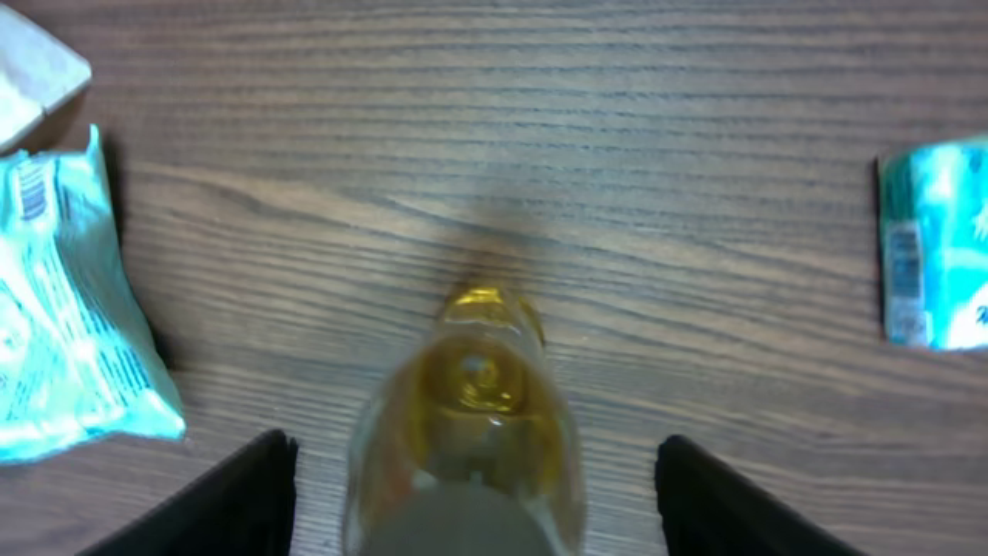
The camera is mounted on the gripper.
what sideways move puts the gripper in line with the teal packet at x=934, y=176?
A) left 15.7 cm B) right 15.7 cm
B
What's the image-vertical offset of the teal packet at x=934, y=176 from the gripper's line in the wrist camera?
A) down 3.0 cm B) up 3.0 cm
B
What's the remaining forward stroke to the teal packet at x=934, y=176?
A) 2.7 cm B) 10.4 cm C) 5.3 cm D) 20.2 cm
B
